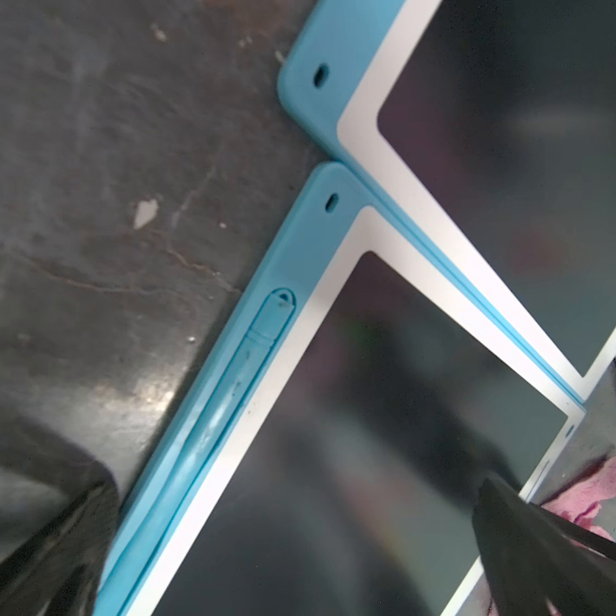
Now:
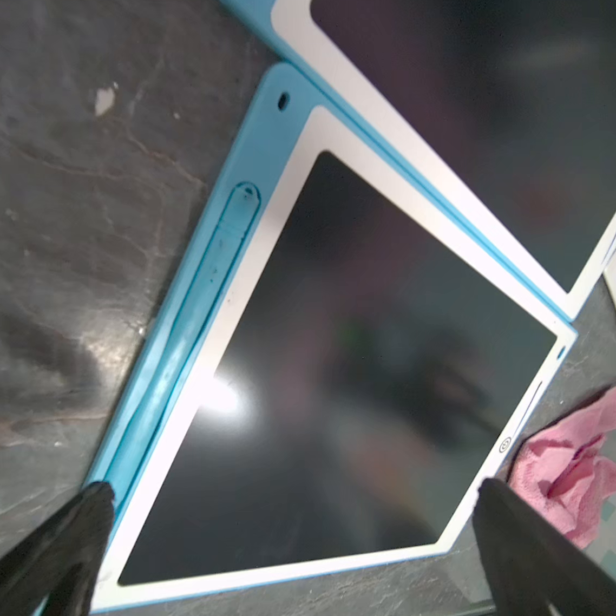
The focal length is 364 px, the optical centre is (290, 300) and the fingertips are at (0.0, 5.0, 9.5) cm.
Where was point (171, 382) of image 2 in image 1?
[177, 500]
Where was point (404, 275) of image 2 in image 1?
[431, 369]
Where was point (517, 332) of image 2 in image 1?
[533, 416]
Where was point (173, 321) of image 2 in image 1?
[186, 436]
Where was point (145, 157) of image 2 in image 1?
[184, 269]
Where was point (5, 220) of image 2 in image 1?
[16, 344]
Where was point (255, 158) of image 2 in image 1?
[295, 262]
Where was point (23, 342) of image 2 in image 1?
[21, 475]
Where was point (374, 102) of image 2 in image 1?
[423, 200]
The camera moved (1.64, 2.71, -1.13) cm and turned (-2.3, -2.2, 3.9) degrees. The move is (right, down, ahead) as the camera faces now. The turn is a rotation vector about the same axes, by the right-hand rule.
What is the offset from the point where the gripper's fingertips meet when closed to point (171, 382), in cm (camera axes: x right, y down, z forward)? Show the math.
Match in image 1: (177, 500)
Lens distortion: small
With the camera's turn undone = (177, 500) rotated by (2.3, 2.2, -3.9) degrees = (207, 486)
Disparity in y = 486 - 382 = 104 px
Pixels from centre = 486 - 300 = 186 px
Depth = (focal length × move down - pixels from centre × move ahead) / disparity = (364 × 2.71 - 186 × (-1.13)) / 104 = (986.44 - (-210.18)) / 104 = 1196.62 / 104 = 11.5 cm
Right of the camera ≈ -3.8 cm
Down from the camera ≈ 2.4 cm
From the fingertips = (right, down, depth) - fingertips = (-3.8, 2.4, 11.5) - (0.0, 5.0, 9.5) = (-3.8, -2.6, 2.0) cm
Would the fingertips close on that exact spot? no
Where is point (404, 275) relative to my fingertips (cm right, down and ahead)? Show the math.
Match in image 1: (431, 369)
Lens distortion: small
With the camera's turn undone = (431, 369) rotated by (2.3, 2.2, -3.9) degrees = (450, 345)
Disparity in y = 345 - 275 = 70 px
Pixels from centre = 345 - 300 = 45 px
Depth = (focal length × move down - pixels from centre × move ahead) / disparity = (364 × 2.71 - 45 × (-1.13)) / 70 = (986.44 - (-50.85)) / 70 = 1037.29 / 70 = 14.8 cm
Right of the camera = (x - centre x) × depth / focal length = (404 - 290) × 14.8 / 364 = 4.6 cm
Down from the camera = (y - centre y) × depth / focal length = (275 - 300) × 14.8 / 364 = -1.0 cm
From the fingertips = (right, down, depth) - fingertips = (4.6, -1.0, 14.8) - (0.0, 5.0, 9.5) = (4.6, -6.0, 5.3) cm
Would the fingertips close on that exact spot? no
